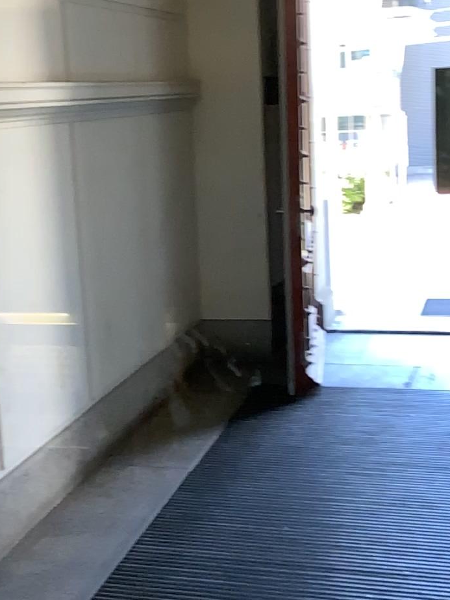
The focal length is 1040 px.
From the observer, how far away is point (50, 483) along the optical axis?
451 centimetres

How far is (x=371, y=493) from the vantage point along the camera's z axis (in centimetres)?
456

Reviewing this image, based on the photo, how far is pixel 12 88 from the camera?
416 cm

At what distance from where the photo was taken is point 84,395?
4864 millimetres

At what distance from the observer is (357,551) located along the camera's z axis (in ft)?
13.2

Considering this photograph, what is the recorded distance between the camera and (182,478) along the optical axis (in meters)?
4.82
